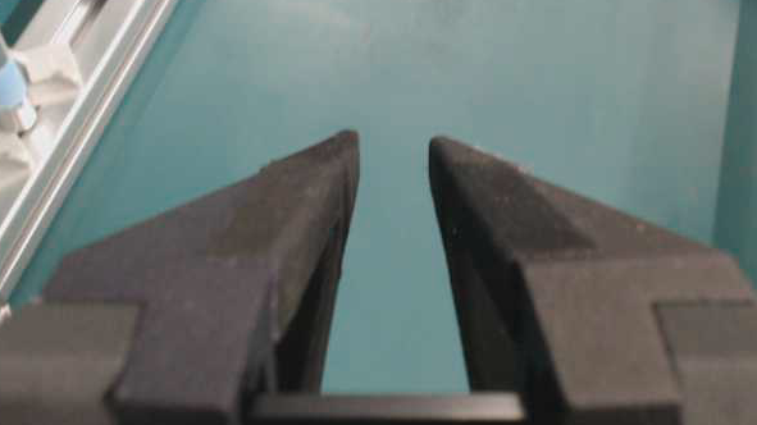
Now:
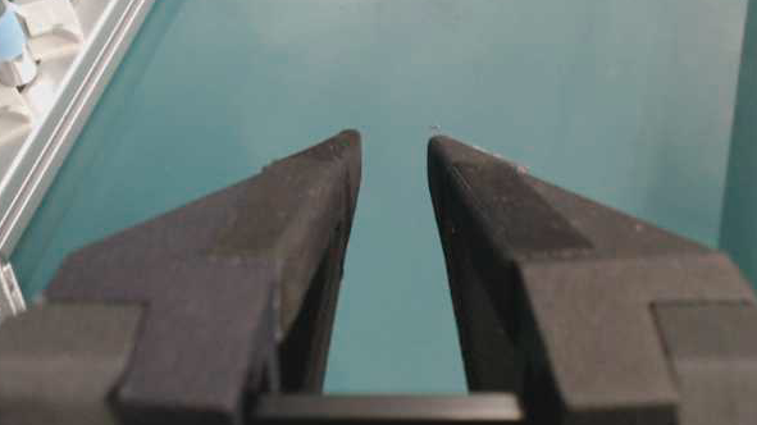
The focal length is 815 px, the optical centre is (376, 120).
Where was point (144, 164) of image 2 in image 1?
[141, 205]
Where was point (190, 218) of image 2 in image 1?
on the gripper
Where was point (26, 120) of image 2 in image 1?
[25, 165]
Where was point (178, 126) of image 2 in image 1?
[176, 166]
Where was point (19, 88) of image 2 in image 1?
[20, 134]
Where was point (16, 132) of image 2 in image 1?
[15, 177]
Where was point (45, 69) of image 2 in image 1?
[45, 115]
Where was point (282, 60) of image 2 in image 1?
[278, 101]
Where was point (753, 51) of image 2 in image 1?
[741, 91]
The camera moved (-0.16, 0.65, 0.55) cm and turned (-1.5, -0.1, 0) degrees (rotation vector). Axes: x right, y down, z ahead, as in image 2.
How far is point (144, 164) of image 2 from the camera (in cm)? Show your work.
Same point in image 1: (141, 205)
Lens distortion: small
With the camera's turn undone = (141, 205) rotated by (1.5, 0.1, 0) degrees = (143, 183)
Shift in y = 183 - 164 = 19 px
Pixels from centre = 183 - 120 = 63 px
Depth = (focal length * move down - pixels from centre * move ahead) / shift = (815 * 0.65 - 63 * 0.55) / 19 = (529.75 - 34.65) / 19 = 495.1 / 19 = 26.1 cm
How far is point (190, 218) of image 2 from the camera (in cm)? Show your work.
Same point in image 1: it moves with the camera, so can't triangulate
Depth by eye: about 9.4 cm
